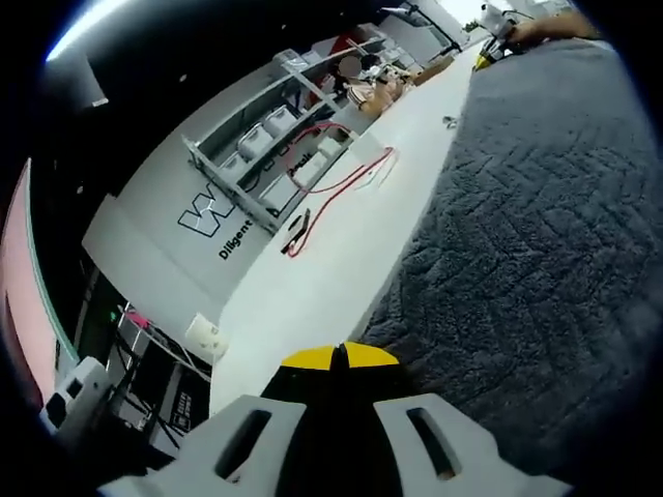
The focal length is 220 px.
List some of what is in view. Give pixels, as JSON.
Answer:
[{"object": "grey towel", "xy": [539, 228]}, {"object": "red cable", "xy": [337, 194]}]

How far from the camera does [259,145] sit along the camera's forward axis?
185.4 cm

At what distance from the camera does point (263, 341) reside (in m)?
0.238

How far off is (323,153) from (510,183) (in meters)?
2.607

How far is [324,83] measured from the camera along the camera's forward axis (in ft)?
8.506

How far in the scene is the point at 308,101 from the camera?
8.427 feet

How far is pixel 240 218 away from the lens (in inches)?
92.17

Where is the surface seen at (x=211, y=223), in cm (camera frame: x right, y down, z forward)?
(-140.2, -28.2, 218.5)

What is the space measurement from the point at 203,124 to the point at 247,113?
0.696m

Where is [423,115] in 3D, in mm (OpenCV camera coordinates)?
(188, -286, 383)

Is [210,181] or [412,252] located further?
[210,181]

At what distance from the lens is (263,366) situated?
0.633ft

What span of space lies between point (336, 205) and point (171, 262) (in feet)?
7.460

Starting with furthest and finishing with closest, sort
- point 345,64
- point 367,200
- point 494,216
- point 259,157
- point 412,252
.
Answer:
point 259,157 → point 345,64 → point 367,200 → point 412,252 → point 494,216

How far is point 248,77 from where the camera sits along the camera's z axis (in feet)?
7.541

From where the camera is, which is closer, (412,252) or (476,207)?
(476,207)

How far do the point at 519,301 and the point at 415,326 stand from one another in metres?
0.052

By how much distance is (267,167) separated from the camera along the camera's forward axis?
8.149 feet
